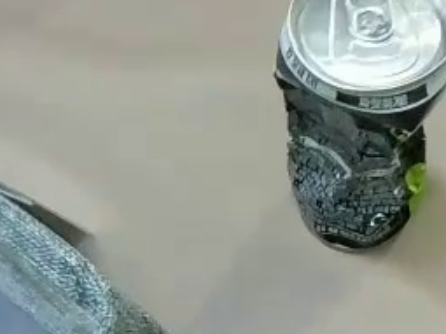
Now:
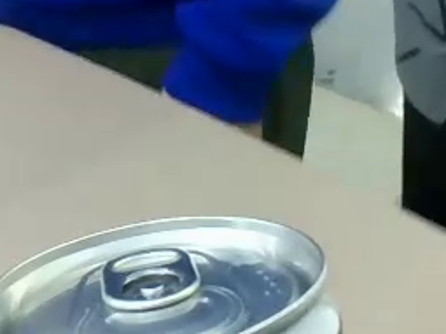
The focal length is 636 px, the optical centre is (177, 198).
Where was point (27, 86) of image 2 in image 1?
out of view
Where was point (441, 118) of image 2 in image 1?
out of view
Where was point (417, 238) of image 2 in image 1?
out of view
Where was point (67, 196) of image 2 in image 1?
out of view
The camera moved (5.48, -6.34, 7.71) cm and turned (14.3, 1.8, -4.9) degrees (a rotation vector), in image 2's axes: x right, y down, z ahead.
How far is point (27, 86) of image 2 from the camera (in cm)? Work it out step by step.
Same point in image 1: out of view, so can't triangulate
Estimated depth ≈ 45.8 cm
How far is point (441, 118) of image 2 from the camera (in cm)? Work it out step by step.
Same point in image 1: out of view, so can't triangulate
Estimated depth ≈ 93.3 cm
